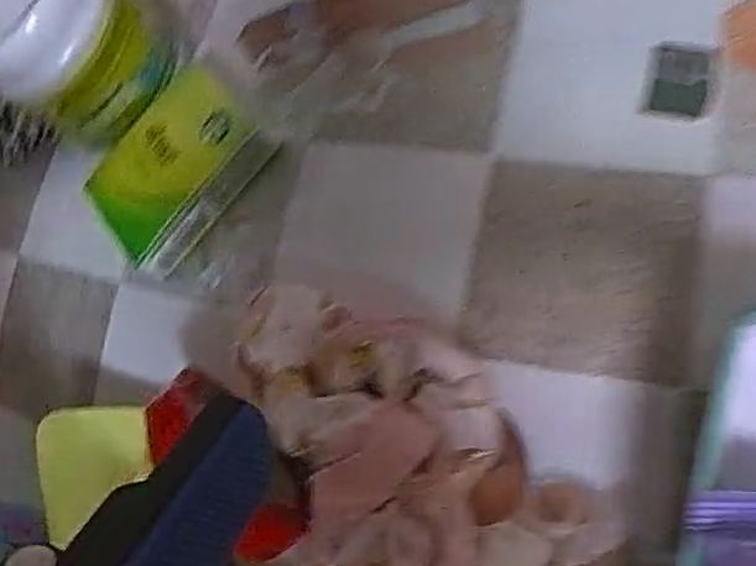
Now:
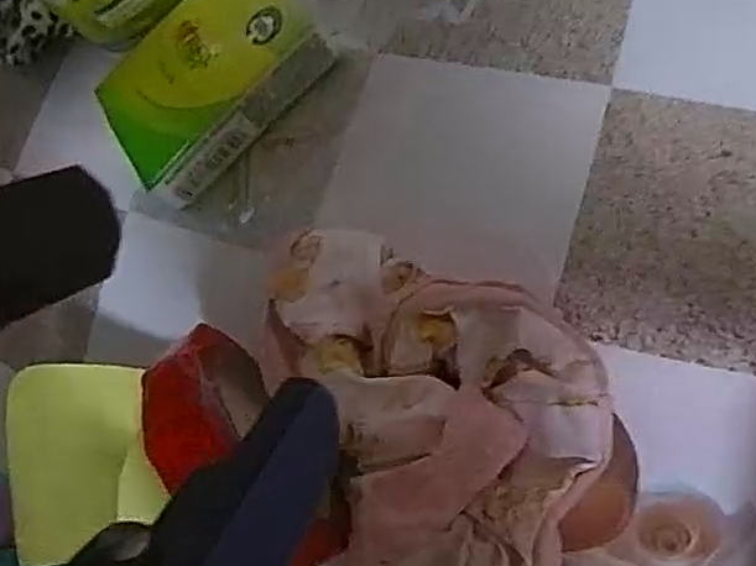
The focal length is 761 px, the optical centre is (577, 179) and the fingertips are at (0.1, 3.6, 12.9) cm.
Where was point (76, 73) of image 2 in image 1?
[64, 171]
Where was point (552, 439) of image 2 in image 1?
[454, 436]
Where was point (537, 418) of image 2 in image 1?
[443, 420]
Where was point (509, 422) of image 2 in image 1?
[417, 424]
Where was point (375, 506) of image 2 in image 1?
[325, 496]
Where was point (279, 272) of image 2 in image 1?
[242, 323]
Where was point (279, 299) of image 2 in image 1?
[244, 344]
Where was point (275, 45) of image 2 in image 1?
[227, 141]
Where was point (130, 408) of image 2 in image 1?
[136, 439]
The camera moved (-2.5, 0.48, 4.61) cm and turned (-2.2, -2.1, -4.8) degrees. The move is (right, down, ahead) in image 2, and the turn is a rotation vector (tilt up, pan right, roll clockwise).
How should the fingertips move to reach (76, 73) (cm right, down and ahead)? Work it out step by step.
Match in image 1: (64, 171)
Lens distortion: too large to triangulate
Depth ≈ 22.3 cm
Right of the camera ≈ -17.6 cm
Down from the camera ≈ -3.7 cm
From the fingertips = (right, down, depth) − fingertips = (-17.6, -3.7, 22.3) − (0.1, 3.6, 12.9) = (-17.7, -7.3, 9.4) cm
Between the fingers? no
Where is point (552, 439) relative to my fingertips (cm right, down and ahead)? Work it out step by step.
Match in image 1: (454, 436)
Lens distortion: too large to triangulate
Depth ≈ 14.2 cm
Right of the camera ≈ -0.5 cm
Down from the camera ≈ 5.1 cm
From the fingertips = (right, down, depth) − fingertips = (-0.5, 5.1, 14.2) − (0.1, 3.6, 12.9) = (-0.6, 1.5, 1.3) cm
Between the fingers? maybe
